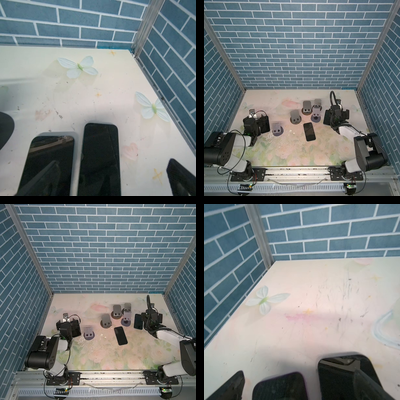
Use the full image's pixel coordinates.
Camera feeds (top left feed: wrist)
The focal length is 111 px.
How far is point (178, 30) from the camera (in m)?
0.330
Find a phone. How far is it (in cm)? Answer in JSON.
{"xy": [101, 157], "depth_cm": 20.2}
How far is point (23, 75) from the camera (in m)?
0.263
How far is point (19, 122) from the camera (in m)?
0.207
